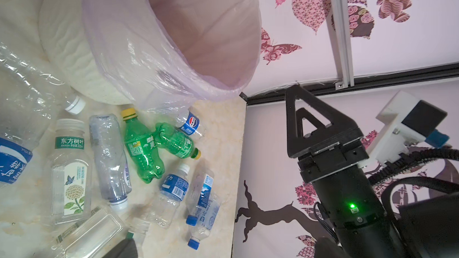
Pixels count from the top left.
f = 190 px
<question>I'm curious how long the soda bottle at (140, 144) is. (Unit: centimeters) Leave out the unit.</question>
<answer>15.2</answer>
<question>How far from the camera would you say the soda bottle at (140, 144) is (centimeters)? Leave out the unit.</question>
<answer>41.0</answer>
